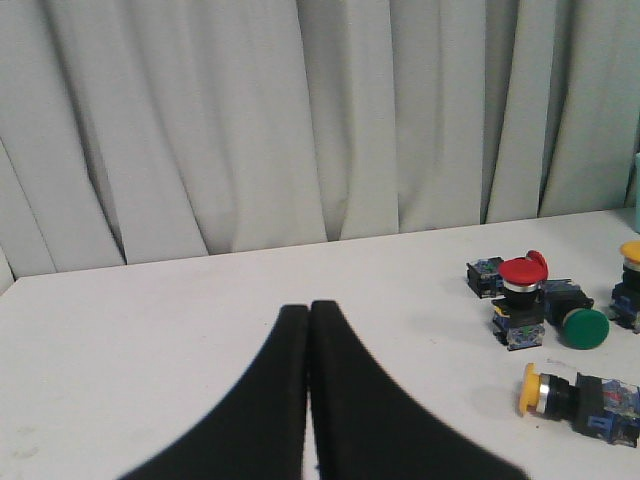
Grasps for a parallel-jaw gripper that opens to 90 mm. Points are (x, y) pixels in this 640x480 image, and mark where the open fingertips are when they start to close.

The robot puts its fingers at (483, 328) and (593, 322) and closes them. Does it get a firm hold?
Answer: No

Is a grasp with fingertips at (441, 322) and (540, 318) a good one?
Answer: No

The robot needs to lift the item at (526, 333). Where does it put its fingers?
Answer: [[478, 304], [563, 295]]

